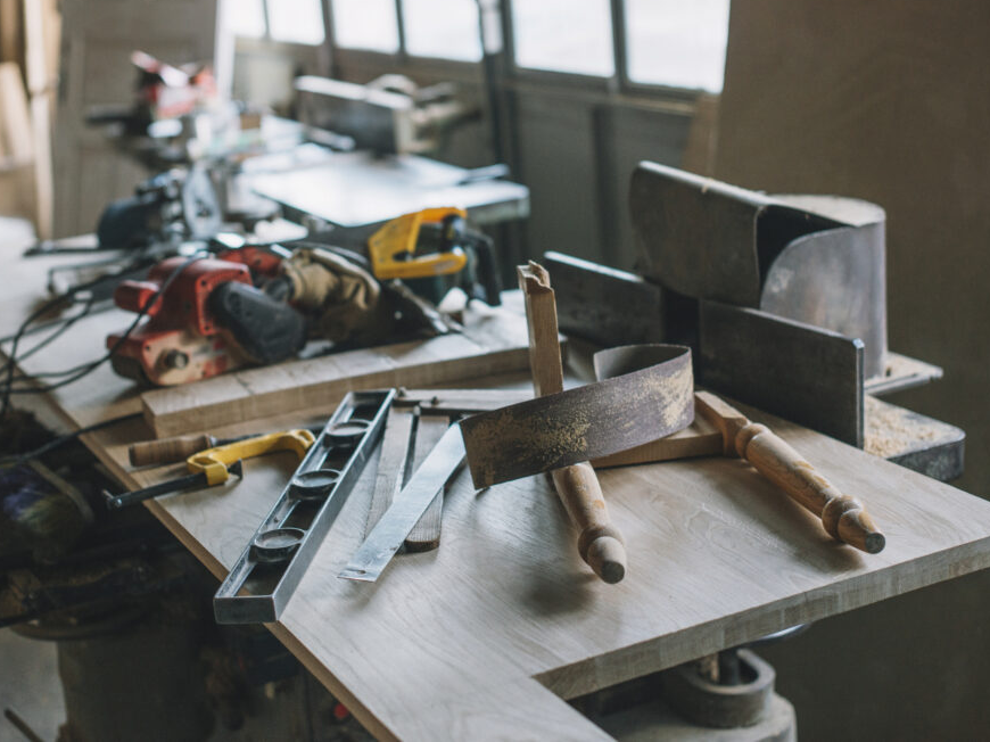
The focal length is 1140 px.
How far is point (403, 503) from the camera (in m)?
1.293
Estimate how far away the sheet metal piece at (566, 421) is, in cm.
130.8
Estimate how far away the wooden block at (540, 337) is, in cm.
140.8
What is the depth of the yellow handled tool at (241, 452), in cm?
156.1
